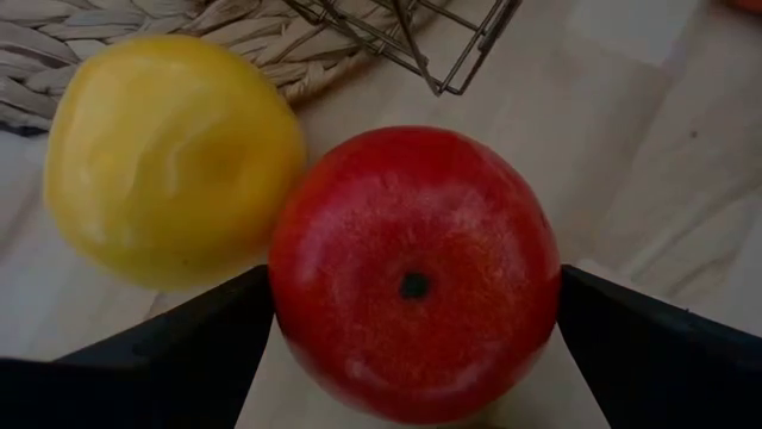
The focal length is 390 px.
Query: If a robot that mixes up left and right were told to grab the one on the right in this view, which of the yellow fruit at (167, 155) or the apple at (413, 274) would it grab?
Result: the yellow fruit
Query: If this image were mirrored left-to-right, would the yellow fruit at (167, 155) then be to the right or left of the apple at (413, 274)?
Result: right
